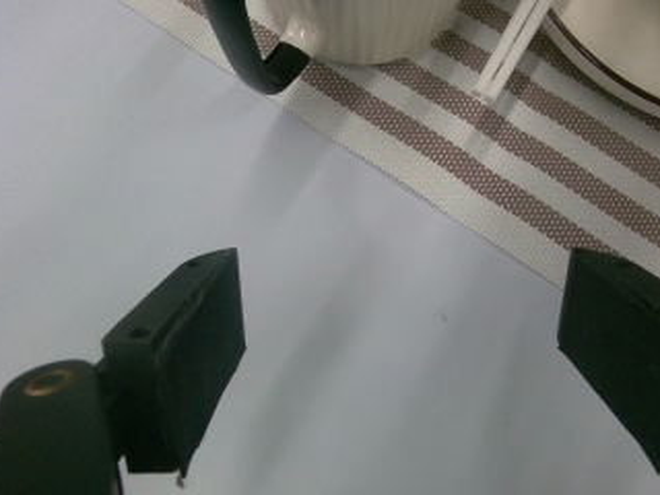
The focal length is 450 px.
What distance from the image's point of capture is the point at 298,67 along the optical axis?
0.16 m

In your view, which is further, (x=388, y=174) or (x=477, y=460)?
(x=388, y=174)

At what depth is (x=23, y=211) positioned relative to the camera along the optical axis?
181 millimetres

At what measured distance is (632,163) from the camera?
178mm

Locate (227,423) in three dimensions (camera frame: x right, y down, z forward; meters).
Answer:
(-0.036, 0.063, 0.162)

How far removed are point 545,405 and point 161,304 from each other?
0.476 ft

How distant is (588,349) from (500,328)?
84 mm

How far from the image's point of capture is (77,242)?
0.18 m

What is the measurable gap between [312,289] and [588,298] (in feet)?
0.34

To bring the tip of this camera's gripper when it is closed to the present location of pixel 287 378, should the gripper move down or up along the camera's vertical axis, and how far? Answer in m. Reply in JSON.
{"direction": "down", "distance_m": 0.040}

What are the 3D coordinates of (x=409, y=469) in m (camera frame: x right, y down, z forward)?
(0.028, 0.079, 0.157)

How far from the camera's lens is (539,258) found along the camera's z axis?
0.17 metres

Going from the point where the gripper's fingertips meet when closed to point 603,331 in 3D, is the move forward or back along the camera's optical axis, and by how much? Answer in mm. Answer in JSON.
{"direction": "back", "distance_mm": 33}

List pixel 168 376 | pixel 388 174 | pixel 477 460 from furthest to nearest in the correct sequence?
pixel 388 174
pixel 477 460
pixel 168 376

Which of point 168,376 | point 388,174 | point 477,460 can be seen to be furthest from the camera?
point 388,174

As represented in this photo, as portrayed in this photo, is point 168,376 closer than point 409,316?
Yes

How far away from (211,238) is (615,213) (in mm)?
162

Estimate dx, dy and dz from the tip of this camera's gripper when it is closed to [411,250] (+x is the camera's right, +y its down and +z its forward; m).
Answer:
(0.015, -0.006, 0.060)

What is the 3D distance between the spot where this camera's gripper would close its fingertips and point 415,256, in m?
0.06

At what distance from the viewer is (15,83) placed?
0.19 metres

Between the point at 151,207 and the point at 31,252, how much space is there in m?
0.05

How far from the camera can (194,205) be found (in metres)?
0.18

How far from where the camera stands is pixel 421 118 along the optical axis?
0.18 m

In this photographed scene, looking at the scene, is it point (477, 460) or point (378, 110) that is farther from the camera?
point (378, 110)

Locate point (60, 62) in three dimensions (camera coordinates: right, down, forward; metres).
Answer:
(-0.113, -0.078, 0.194)

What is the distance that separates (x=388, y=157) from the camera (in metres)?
0.18

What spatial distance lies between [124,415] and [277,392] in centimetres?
10.2
